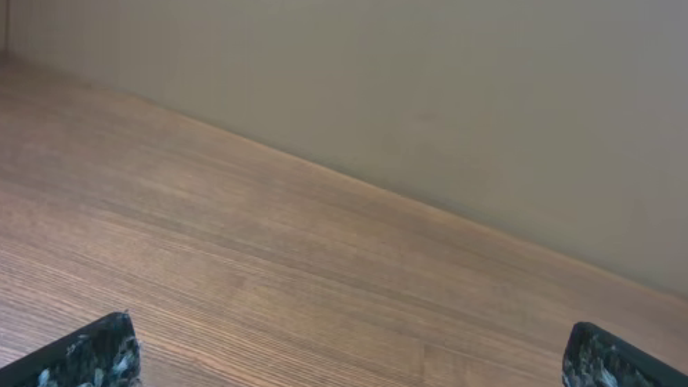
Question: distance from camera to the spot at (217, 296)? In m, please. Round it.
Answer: I'd say 0.36 m.

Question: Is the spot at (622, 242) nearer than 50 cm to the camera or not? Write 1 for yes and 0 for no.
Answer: 0

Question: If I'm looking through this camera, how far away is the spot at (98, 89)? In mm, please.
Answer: Looks like 629 mm.

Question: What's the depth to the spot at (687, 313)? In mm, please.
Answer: Maybe 612 mm.

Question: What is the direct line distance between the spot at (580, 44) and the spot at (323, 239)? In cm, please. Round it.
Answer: I'd say 40 cm.

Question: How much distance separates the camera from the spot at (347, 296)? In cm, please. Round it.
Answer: Looks like 41 cm.

